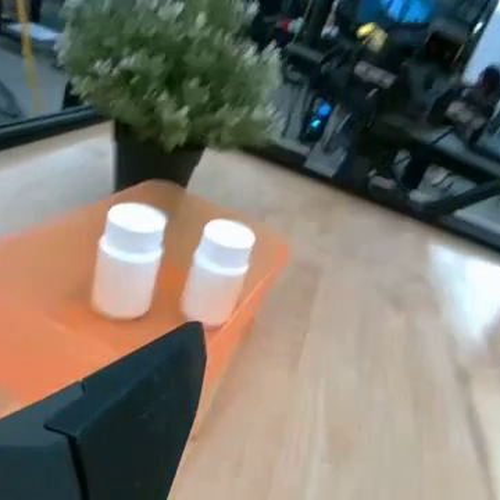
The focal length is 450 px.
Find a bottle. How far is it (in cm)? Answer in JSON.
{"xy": [129, 252], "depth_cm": 28.9}
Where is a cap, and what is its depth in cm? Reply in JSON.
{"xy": [135, 220], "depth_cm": 28.9}
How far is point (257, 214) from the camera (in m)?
0.546
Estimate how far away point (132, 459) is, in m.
0.073
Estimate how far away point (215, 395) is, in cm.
28.7
